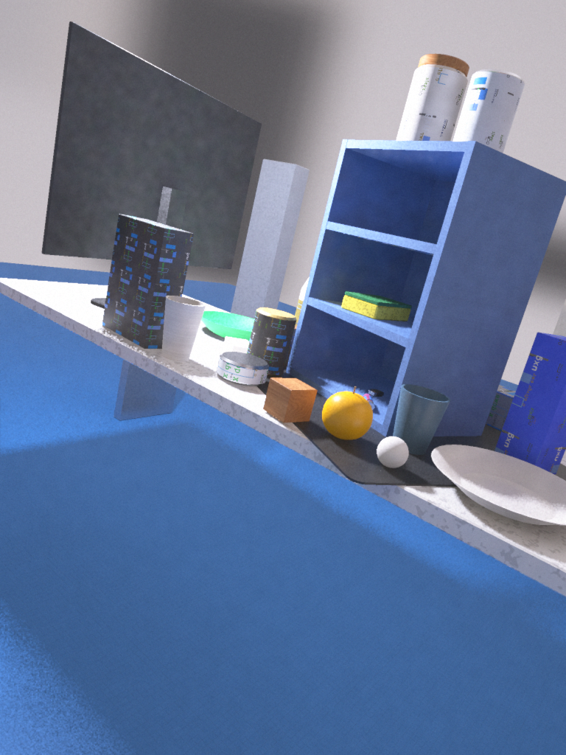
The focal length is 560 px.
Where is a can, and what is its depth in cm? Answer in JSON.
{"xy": [272, 338], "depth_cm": 98.1}
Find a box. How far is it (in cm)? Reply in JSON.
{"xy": [144, 278], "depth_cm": 98.6}
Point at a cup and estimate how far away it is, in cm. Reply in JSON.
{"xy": [180, 326], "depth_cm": 94.7}
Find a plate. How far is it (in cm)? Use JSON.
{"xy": [504, 484], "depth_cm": 75.0}
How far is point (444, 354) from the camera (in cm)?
83.7
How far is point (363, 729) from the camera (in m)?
1.090
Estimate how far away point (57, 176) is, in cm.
98.1
